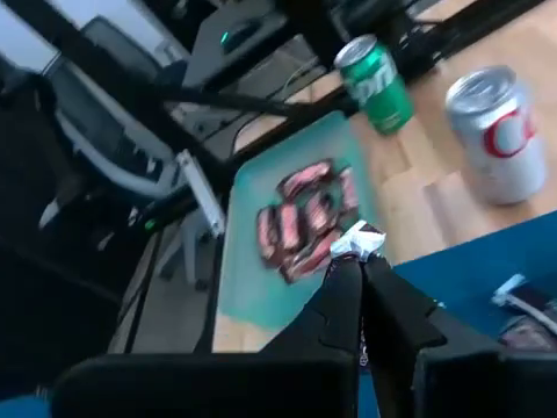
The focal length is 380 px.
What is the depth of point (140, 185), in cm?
166.2
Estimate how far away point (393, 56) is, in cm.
56.5
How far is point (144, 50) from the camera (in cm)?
308.9
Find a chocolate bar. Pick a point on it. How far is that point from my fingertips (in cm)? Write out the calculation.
Where the fingertips would meet: at (365, 273), depth ≈ 10.9 cm
Chocolate bar: at (312, 174), depth ≈ 52.6 cm
Forward = object depth - fingertip depth = 52.6 - 10.9 = 41.7 cm
Right of the fingertips ≈ -3.3 cm
Down from the fingertips ≈ -6.6 cm
Distance = √(forward² + right² + down²) = √(41.7² + (-3.3)² + (-6.6)²) = 42.3 cm
